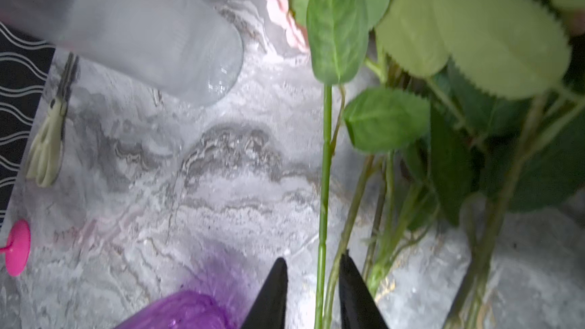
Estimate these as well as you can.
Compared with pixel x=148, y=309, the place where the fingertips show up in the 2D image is higher.
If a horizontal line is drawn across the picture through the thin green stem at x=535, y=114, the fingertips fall below it.
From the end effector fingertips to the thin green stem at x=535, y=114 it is 10 centimetres.
